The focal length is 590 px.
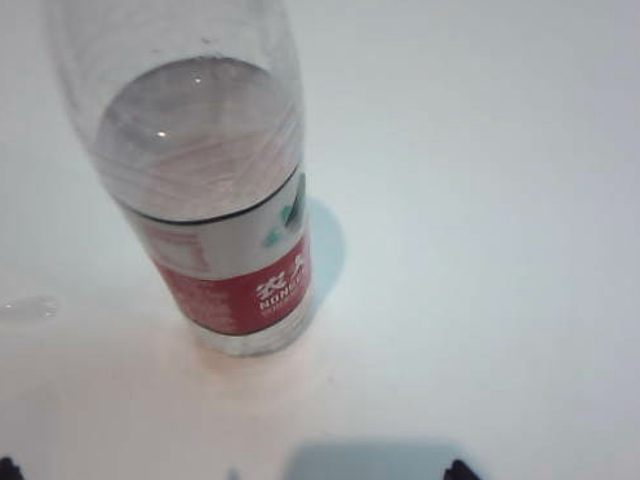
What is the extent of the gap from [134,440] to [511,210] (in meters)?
0.219

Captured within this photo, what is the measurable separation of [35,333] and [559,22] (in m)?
0.355

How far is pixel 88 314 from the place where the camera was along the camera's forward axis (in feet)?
0.950

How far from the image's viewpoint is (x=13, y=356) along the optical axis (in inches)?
11.01

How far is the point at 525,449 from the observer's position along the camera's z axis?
258mm

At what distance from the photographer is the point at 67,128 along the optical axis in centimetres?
34.6

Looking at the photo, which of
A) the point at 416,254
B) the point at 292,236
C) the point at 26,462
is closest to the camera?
the point at 292,236

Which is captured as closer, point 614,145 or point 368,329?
point 368,329

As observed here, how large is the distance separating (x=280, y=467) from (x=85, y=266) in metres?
0.144

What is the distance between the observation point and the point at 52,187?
0.326 m

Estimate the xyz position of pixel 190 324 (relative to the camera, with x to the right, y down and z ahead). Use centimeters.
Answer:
(-5.8, 3.8, 25.8)

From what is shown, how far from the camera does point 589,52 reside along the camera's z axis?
0.367 metres

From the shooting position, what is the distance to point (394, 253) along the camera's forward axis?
30.4cm

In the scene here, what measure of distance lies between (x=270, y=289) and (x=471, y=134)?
0.583 feet

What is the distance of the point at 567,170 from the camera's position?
0.326 metres

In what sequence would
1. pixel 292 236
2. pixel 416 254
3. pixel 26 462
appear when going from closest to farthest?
pixel 292 236 → pixel 26 462 → pixel 416 254

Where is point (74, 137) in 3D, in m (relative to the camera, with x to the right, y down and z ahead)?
(-0.145, -0.061, 0.343)

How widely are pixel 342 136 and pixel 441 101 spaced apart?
63 mm

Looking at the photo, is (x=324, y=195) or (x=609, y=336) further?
(x=324, y=195)

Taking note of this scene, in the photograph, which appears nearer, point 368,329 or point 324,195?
point 368,329

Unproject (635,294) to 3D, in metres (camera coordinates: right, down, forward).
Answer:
(0.152, 0.027, 0.291)

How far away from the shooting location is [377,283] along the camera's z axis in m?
0.296

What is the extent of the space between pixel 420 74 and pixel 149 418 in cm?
24.8
